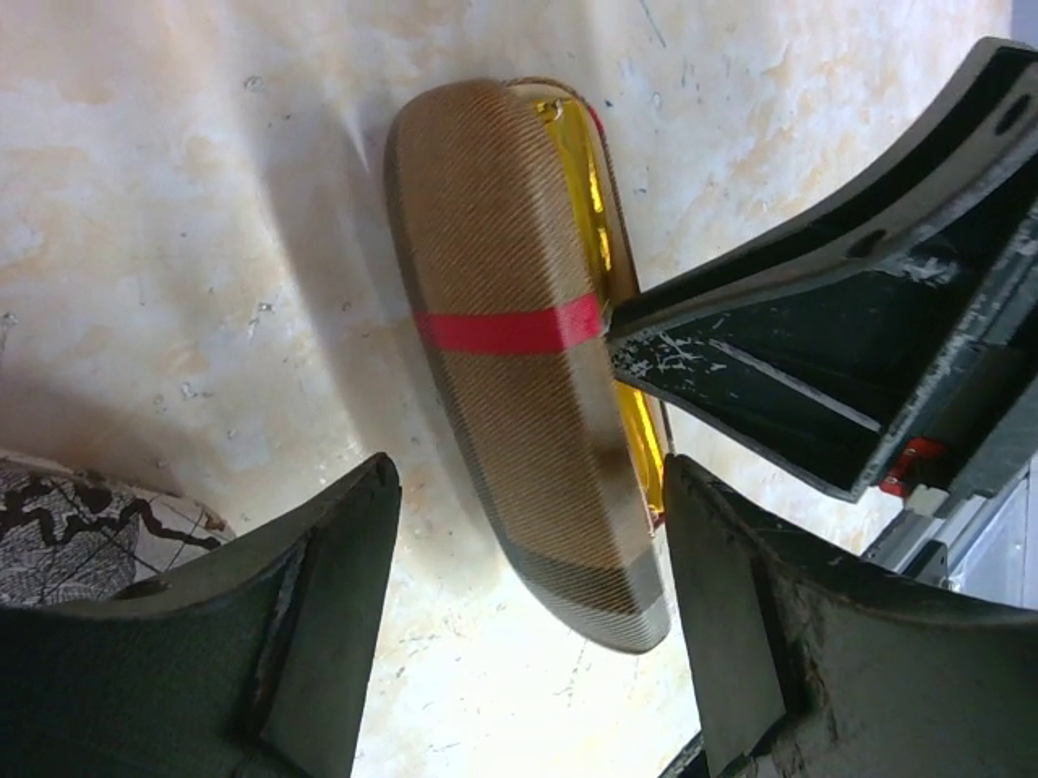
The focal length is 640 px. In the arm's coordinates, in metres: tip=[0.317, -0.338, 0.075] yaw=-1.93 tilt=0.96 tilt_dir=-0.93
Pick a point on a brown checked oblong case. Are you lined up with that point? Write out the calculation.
Brown checked oblong case: pixel (480, 206)
Going straight down, the gripper lands at: (507, 463)
Error right in the picture ≈ -0.014 m
Error up in the picture ≈ 0.059 m
Picture right, in the arm's axes = (cos(yaw), sin(yaw)) = (cos(-1.93), sin(-1.93)) = (-0.352, -0.936)
Picture up, in the arm's axes = (-sin(yaw), cos(yaw)) = (0.936, -0.352)
Move = error right * picture right + error up * picture up = -0.014 * (-0.352, -0.936) + 0.059 * (0.936, -0.352) = (0.060, -0.008) m
Target = tip + move = (0.317, -0.338) + (0.060, -0.008) = (0.377, -0.346) m
Length of the move = sqrt(0.060^2 + (-0.008)^2) = 0.061 m
Lined up (within 0.02 m)? 0.061 >= 0.02, so no
